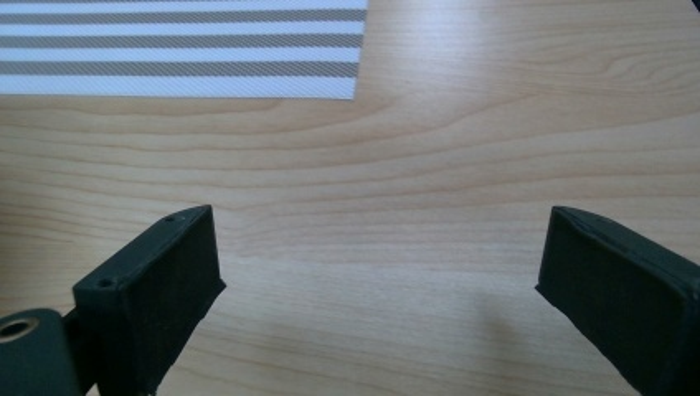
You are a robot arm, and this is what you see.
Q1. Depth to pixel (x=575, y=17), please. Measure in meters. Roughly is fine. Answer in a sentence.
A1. The distance between the lens and pixel (x=575, y=17) is 0.18 m.

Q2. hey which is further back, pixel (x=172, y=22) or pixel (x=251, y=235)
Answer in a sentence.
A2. Of pixel (x=172, y=22) and pixel (x=251, y=235), the one sitting further away is pixel (x=172, y=22).

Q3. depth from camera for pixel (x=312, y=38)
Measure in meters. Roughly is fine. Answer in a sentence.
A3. Pixel (x=312, y=38) is at a depth of 0.19 m.

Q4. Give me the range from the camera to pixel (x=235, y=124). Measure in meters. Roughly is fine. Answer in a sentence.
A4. Pixel (x=235, y=124) has a depth from the camera of 0.16 m.

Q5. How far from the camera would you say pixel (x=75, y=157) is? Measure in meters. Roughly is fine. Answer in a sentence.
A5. In this image, the depth of pixel (x=75, y=157) is roughly 0.16 m.

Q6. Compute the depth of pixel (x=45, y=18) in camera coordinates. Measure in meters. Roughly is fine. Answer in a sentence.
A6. The estimated depth of pixel (x=45, y=18) from the camera is 0.22 m.

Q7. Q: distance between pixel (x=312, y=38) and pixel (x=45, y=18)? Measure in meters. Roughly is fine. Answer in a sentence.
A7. The Euclidean distance from pixel (x=312, y=38) to pixel (x=45, y=18) measures 0.17 m.

